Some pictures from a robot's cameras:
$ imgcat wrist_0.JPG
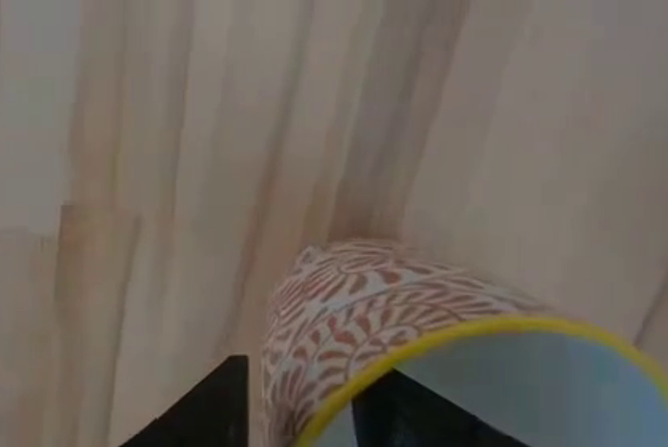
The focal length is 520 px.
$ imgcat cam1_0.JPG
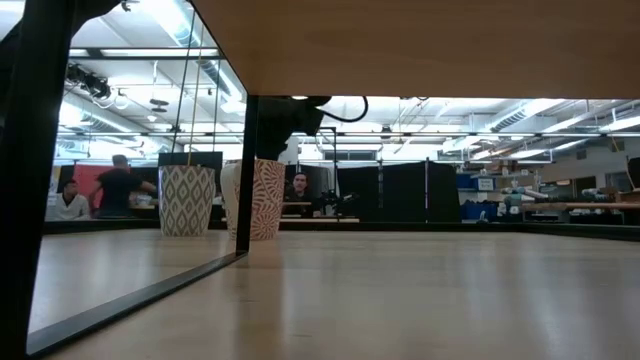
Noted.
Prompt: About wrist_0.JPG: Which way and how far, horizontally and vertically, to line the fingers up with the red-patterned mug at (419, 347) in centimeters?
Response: 1.8 centimeters right; 1.5 centimeters up.

